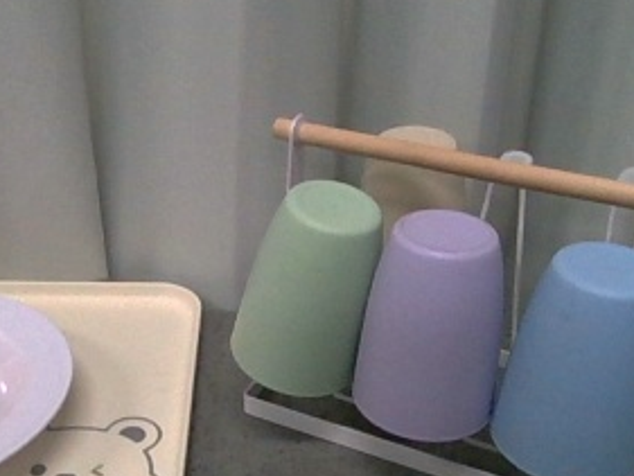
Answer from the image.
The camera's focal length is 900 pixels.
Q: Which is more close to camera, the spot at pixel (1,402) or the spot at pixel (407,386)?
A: The spot at pixel (407,386).
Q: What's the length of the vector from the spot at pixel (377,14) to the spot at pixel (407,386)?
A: Around 28.7 cm.
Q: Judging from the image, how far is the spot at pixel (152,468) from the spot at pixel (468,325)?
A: Around 20.7 cm.
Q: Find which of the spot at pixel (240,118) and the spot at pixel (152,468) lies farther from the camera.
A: The spot at pixel (240,118).
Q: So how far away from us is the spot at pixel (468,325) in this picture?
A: Around 45.3 cm.
